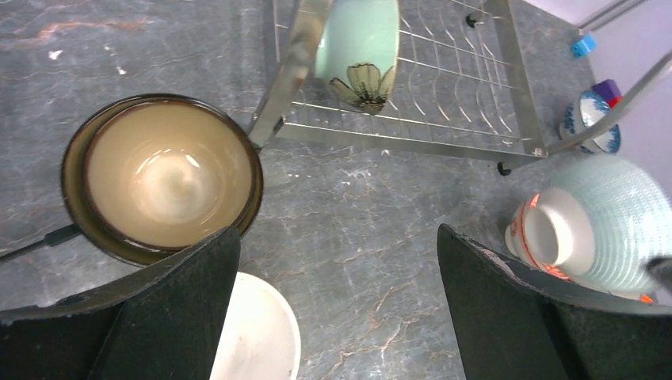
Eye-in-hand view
<question>how much to nudge the hand left or right for the dark brown bowl at 134,252
Tell me briefly.</question>
<answer>It comes to 13.1 cm left.</answer>
<question>If the gripper moves 10 cm in the direction it points, is it still short of the dish rack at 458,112, or not? (Y/N)</question>
<answer>Y</answer>
<question>Which way is the pale green bowl at 357,51 from the fingertips, left or right, and how far? Tell me briefly.</question>
<answer>About 1.7 cm right.</answer>
<question>How far should the end effector advance along its axis to be level with the dark brown bowl at 134,252? Tell me briefly.</question>
<answer>Looks like 2.8 cm.</answer>
<question>Does the white bowl at 260,340 lie closer than 40 cm to the tips of the claw? (Y/N)</question>
<answer>Y</answer>
<question>Robot self-check: advance 10 cm in gripper direction; still short of the pale green bowl at 357,51? (Y/N)</question>
<answer>Y</answer>
